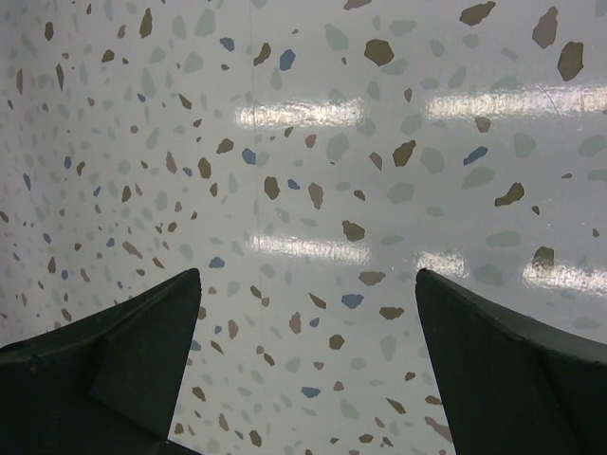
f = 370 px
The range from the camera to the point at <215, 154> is 0.327 m.
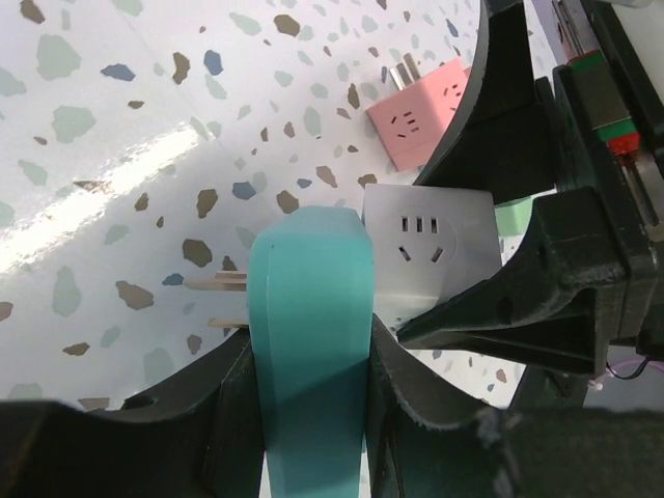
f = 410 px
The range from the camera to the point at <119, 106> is 0.215 m.
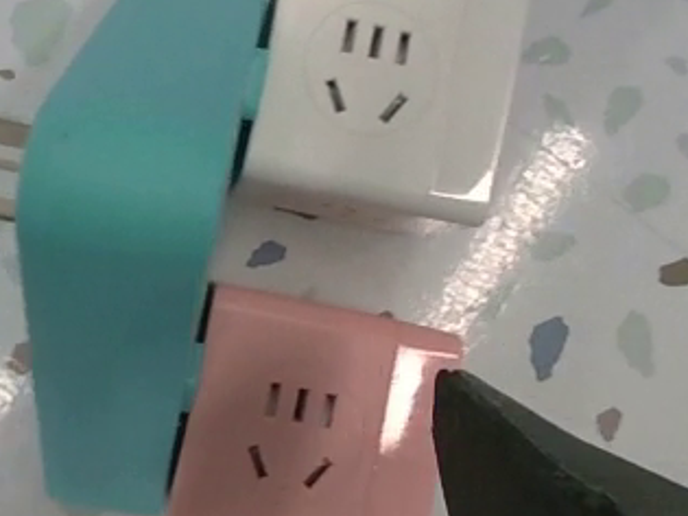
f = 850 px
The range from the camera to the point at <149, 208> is 0.137 m.
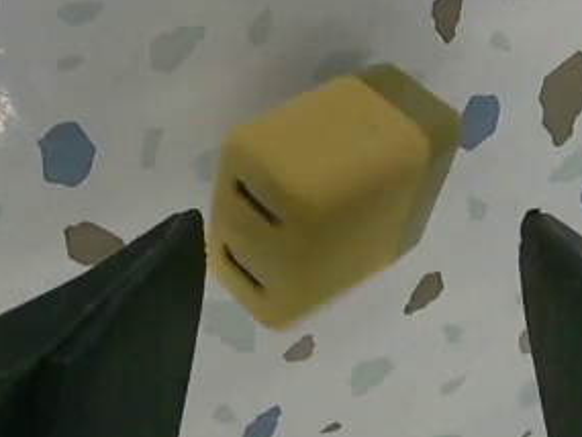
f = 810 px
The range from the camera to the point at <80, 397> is 0.093 m.
